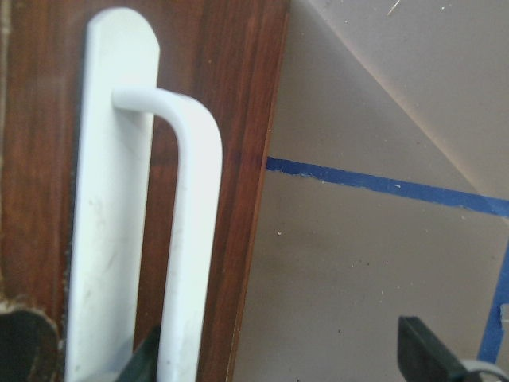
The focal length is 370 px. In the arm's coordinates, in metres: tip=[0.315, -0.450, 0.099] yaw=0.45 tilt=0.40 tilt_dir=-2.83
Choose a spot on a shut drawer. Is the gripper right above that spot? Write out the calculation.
Shut drawer: at (239, 119)
Spot straight below the gripper: (330, 271)
Error right in the image: about -0.038 m
Error up in the image: about 0.097 m
Image right, in the arm's axes = (cos(yaw), sin(yaw)) = (cos(0.45), sin(0.45)) = (0.900, 0.435)
Image up, in the arm's axes = (-sin(yaw), cos(yaw)) = (-0.435, 0.900)
Move = error right * image right + error up * image up = -0.038 * (0.900, 0.435) + 0.097 * (-0.435, 0.900) = (-0.076, 0.071) m
Goal = tip + move = (0.315, -0.450) + (-0.076, 0.071) = (0.239, -0.379) m
Distance to move = sqrt((-0.076)^2 + 0.071^2) = 0.104 m
Lined up (within 0.02 m)? 0.104 >= 0.02, so no
